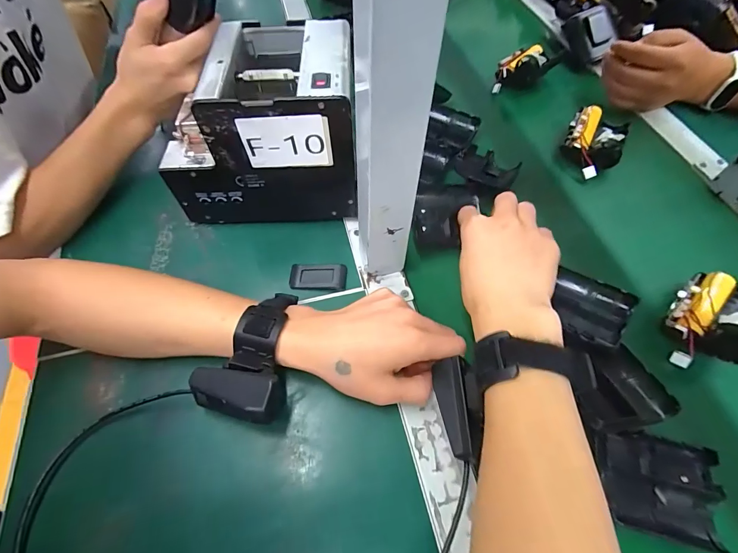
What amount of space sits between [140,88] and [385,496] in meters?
0.46

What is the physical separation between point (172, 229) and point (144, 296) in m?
0.12

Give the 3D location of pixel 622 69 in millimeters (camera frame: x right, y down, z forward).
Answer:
(323, -264, 465)

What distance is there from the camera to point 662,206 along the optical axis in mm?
439

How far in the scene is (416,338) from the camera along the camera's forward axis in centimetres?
27.7

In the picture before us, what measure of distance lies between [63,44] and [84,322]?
0.43 m

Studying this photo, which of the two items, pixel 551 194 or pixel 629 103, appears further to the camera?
pixel 629 103

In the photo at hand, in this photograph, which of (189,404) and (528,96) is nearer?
(189,404)

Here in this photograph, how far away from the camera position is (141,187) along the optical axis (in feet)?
1.46

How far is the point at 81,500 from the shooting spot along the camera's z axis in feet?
0.91

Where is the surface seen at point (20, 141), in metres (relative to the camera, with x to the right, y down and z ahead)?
(-0.376, -0.146, 0.394)

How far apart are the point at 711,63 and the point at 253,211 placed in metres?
0.57

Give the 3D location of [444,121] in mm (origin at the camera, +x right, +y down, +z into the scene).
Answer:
(99, -203, 477)

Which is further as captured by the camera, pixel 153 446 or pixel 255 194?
pixel 255 194

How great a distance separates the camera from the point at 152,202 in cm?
45.1

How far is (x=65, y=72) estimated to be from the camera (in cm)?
46.7

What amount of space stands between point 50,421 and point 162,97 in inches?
12.91

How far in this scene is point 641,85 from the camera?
46.8 cm

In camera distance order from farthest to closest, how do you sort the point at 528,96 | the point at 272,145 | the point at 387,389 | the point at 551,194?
the point at 528,96 > the point at 551,194 > the point at 272,145 > the point at 387,389

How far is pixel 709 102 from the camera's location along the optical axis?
19.66 inches

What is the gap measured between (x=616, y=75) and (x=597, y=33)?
0.13 metres

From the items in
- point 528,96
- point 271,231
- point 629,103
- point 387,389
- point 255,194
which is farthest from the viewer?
point 528,96

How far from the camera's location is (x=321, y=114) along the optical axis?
29.1 cm
